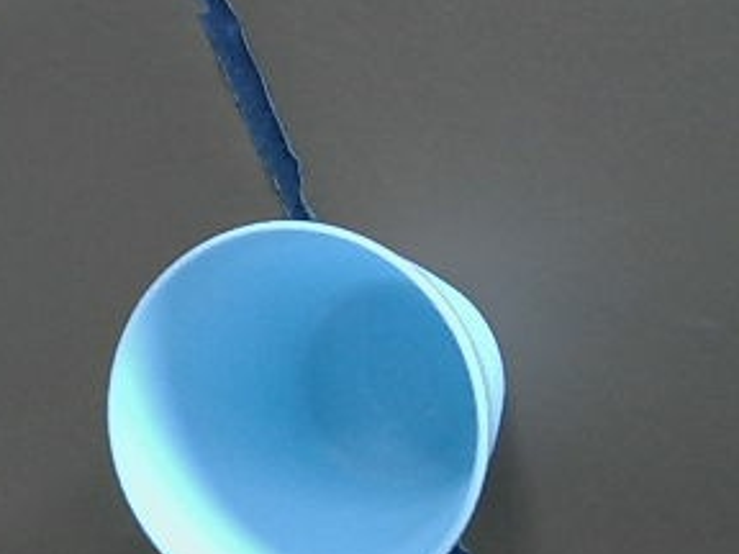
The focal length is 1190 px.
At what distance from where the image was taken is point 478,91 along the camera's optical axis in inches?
11.73

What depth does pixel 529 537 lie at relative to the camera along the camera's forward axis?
0.297m

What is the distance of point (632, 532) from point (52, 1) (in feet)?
0.686

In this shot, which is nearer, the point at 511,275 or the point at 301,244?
the point at 301,244

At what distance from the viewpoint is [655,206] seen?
28.7 cm

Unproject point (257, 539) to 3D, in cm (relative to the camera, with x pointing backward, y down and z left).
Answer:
(-25.4, 5.7, 2.4)

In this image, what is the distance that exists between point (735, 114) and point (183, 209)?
13.9 centimetres

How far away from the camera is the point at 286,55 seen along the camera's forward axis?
0.311 metres

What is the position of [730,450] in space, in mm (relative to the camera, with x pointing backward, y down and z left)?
(-284, 40, -82)

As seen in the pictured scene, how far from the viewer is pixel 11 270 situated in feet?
1.104

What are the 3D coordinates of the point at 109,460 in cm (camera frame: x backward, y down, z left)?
(-32.9, 5.2, 7.4)

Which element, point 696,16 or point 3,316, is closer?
point 696,16

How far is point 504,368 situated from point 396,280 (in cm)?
3.4

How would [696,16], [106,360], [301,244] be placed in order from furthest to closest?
1. [106,360]
2. [696,16]
3. [301,244]

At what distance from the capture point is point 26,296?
33.5cm

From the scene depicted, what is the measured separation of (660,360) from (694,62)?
69mm

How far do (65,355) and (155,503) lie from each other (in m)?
0.106

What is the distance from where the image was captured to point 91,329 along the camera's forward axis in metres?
0.330

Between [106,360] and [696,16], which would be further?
[106,360]

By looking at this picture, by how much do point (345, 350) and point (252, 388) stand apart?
30mm

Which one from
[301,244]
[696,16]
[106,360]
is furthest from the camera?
[106,360]

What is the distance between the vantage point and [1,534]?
1.114 feet

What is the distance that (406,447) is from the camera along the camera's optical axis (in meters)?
0.299
